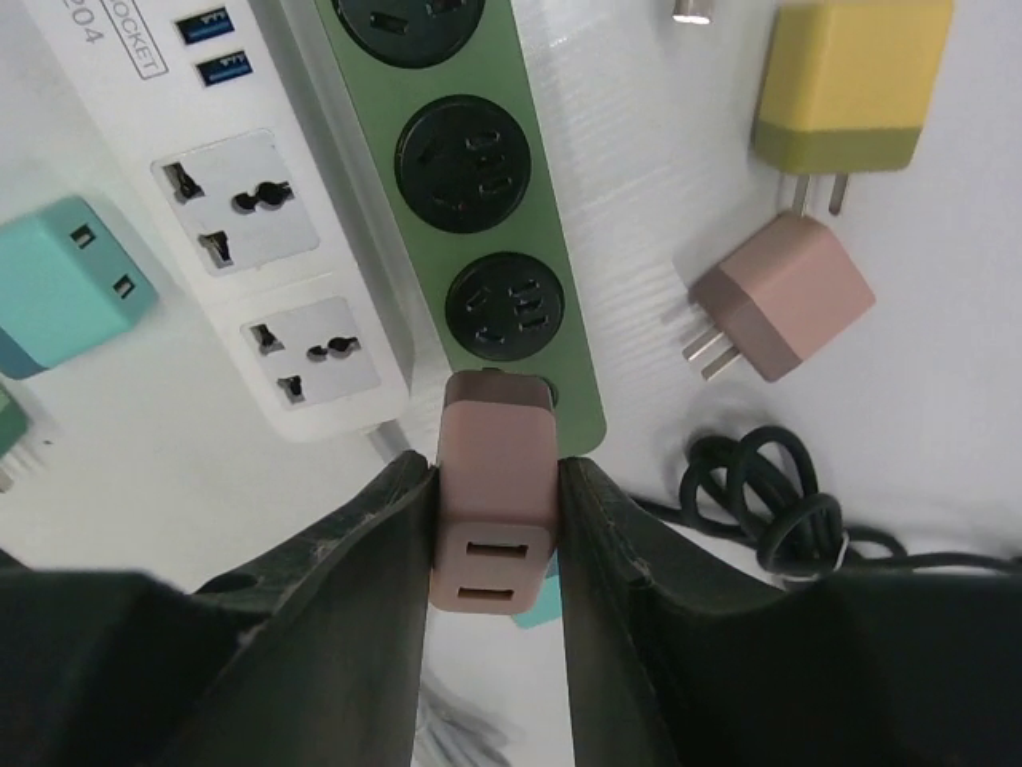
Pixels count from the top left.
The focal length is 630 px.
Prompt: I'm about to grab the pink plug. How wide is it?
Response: 2.5 centimetres

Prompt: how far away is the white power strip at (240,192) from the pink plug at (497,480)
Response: 10.5 centimetres

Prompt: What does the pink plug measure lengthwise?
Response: 5.6 centimetres

